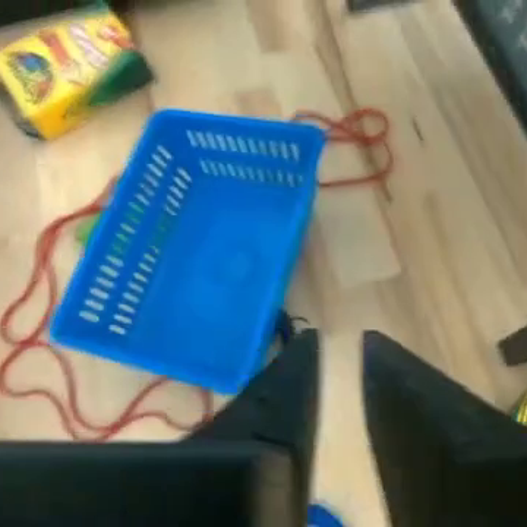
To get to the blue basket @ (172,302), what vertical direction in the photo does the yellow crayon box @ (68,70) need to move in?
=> down
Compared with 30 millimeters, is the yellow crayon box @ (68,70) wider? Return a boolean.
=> True
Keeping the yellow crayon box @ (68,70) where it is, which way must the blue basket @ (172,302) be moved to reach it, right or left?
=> left
